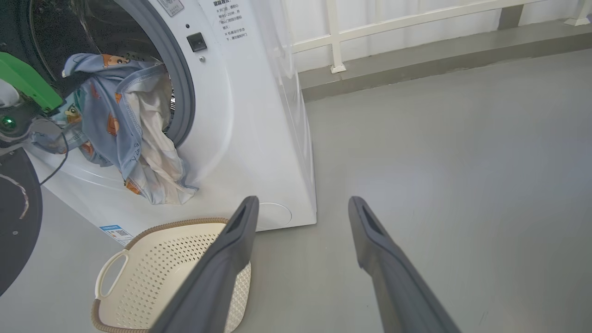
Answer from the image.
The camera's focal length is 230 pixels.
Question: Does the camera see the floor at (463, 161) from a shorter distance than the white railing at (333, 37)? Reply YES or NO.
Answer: YES

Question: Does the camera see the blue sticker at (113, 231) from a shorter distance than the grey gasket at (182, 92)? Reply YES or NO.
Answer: NO

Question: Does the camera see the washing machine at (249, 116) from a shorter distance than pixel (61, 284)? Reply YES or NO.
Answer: YES

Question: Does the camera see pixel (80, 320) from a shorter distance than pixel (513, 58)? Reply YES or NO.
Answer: YES

